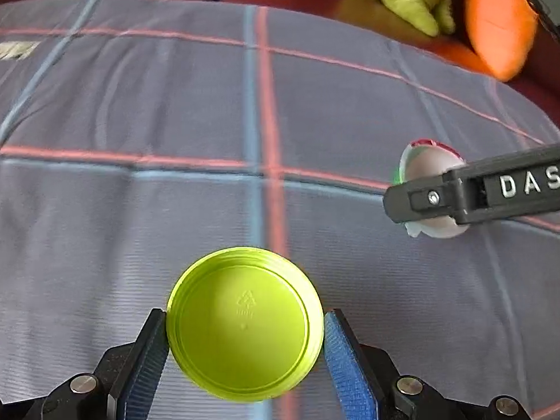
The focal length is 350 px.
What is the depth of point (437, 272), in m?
0.186
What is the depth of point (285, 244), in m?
0.175
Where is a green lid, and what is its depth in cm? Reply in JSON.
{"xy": [246, 315], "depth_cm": 12.2}
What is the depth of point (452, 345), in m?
0.162
